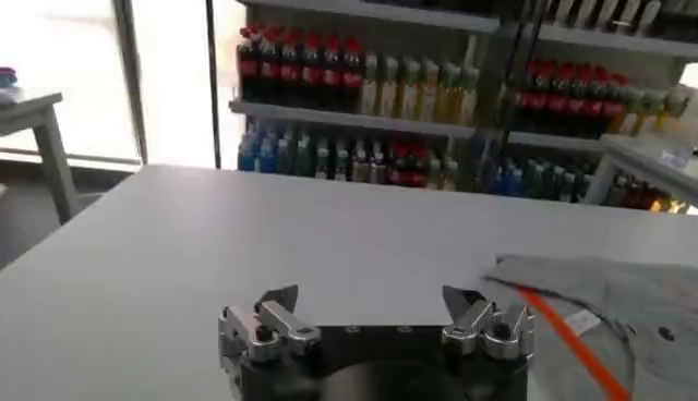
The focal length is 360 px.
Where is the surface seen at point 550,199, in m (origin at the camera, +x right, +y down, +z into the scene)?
(0.820, -0.021, 1.467)

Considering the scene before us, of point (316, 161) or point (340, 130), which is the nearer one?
point (316, 161)

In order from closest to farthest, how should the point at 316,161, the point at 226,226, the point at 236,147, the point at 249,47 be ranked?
the point at 226,226 < the point at 249,47 < the point at 316,161 < the point at 236,147

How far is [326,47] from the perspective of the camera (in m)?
1.254

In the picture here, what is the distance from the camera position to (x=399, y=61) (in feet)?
4.325

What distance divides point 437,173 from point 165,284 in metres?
1.191

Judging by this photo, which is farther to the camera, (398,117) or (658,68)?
(658,68)

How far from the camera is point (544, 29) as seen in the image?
1.167m

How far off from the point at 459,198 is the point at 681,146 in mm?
835

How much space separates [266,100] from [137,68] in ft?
3.265

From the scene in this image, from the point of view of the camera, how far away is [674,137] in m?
0.987

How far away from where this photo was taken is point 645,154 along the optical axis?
1019 mm

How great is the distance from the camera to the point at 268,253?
407 mm

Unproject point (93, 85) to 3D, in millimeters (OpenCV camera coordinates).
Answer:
(-1356, -631, 1882)

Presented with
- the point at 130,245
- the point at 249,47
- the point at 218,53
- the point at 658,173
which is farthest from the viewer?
the point at 218,53

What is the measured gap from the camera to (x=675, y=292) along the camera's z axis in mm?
430

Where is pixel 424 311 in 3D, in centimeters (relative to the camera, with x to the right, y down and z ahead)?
(7.3, 10.4, 35.4)

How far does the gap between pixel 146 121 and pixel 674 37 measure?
235.9 centimetres

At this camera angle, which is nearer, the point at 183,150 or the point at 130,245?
the point at 130,245

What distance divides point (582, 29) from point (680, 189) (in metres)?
0.610

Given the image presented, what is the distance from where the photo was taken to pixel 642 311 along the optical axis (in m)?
0.392

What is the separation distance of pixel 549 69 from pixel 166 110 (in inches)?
71.99

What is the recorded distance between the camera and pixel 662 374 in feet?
1.041
